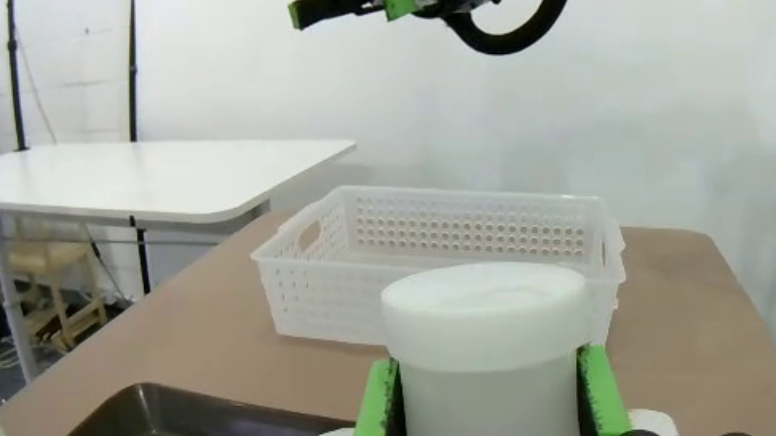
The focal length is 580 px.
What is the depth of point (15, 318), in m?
1.529
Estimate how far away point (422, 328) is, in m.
0.121
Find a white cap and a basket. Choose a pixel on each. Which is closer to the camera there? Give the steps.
White cap: pixel (486, 317), depth ≈ 11.7 cm
Basket: pixel (358, 240), depth ≈ 63.1 cm
Compare the depths: 11.7 < 63.1
Answer: white cap
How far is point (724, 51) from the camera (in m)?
1.297
